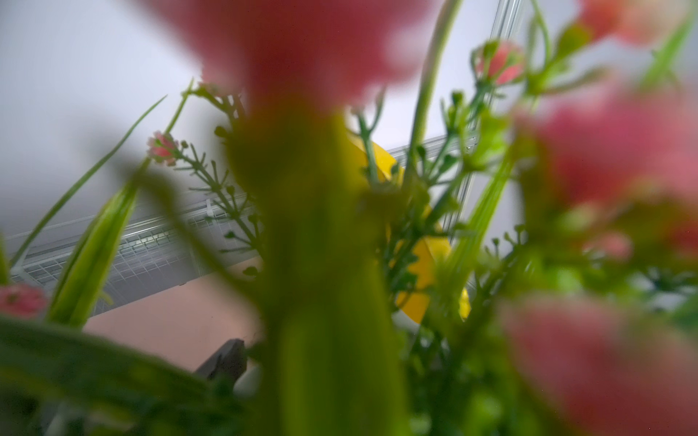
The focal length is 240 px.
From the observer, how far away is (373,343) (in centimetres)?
6.2

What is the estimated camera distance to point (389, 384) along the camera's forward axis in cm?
5.9

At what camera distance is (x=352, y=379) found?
58 millimetres

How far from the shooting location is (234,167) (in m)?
0.09

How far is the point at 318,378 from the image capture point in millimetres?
59

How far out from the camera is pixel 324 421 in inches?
2.27

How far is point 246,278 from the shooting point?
72 millimetres
